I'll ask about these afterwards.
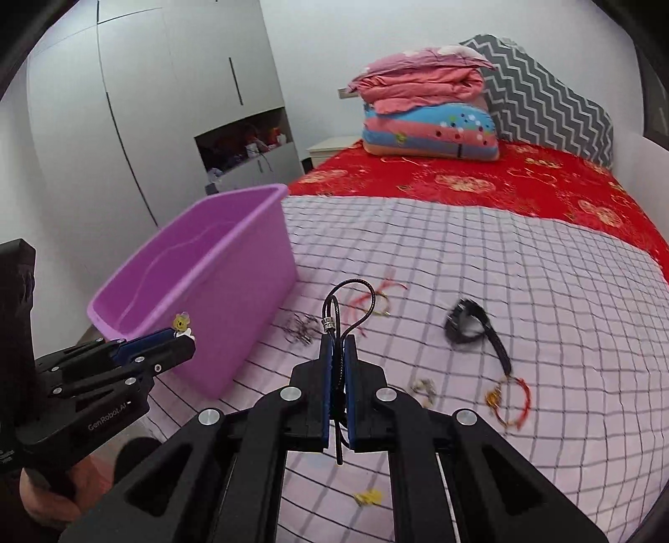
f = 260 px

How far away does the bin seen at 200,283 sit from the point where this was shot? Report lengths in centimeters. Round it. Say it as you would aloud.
twenty-seven centimetres
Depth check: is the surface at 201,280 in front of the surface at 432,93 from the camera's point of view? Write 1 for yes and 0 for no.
1
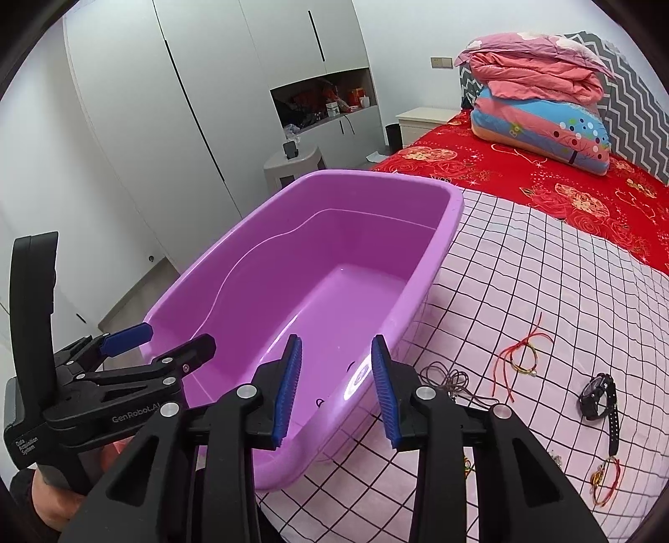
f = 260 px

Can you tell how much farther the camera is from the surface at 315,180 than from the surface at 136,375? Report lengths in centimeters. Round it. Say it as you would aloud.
twenty-eight centimetres
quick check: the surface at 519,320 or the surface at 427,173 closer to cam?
the surface at 519,320
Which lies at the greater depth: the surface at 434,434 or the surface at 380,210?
the surface at 380,210
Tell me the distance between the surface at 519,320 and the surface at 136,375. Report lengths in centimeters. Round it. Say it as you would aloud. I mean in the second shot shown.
forty-five centimetres
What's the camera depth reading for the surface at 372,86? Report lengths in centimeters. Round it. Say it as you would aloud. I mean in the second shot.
one hundred seventy-three centimetres
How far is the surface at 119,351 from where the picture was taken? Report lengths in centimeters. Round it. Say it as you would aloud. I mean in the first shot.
thirteen centimetres
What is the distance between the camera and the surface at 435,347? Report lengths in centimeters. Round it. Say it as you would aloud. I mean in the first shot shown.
thirty-five centimetres
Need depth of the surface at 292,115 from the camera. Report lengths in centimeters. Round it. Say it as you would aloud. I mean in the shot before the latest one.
two hundred three centimetres
